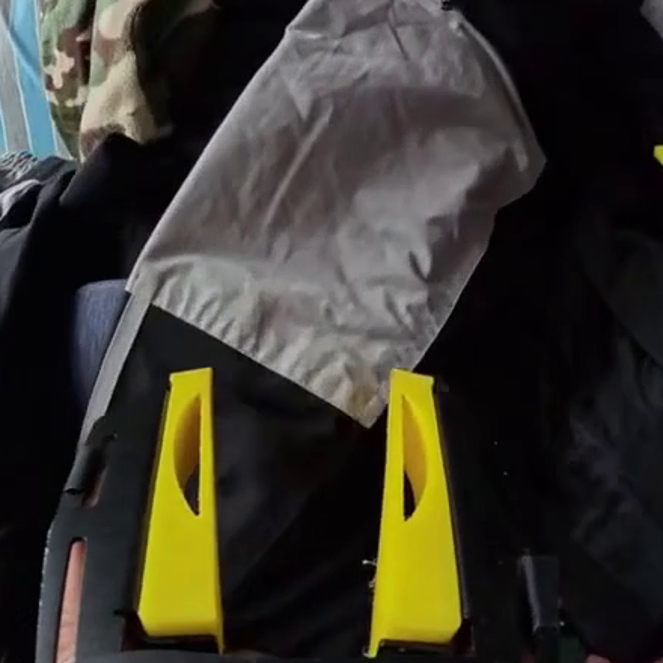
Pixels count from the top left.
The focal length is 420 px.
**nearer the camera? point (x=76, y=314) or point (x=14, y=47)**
point (x=76, y=314)

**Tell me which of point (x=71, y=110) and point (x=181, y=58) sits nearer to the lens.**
point (x=181, y=58)

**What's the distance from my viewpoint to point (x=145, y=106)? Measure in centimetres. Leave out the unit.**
22.3

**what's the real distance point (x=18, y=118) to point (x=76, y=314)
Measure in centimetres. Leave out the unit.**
59.3

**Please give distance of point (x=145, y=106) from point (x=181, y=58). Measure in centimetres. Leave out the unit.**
3.9

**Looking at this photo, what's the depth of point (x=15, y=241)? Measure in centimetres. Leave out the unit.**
23.0

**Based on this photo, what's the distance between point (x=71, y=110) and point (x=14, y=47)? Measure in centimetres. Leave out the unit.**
23.1

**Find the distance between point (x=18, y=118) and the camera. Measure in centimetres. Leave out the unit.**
54.3

